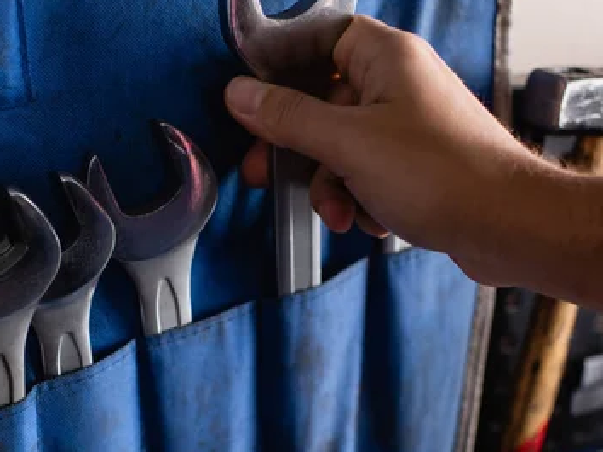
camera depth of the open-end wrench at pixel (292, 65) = 26.0 inches
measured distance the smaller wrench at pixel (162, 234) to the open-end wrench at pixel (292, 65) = 3.6 inches
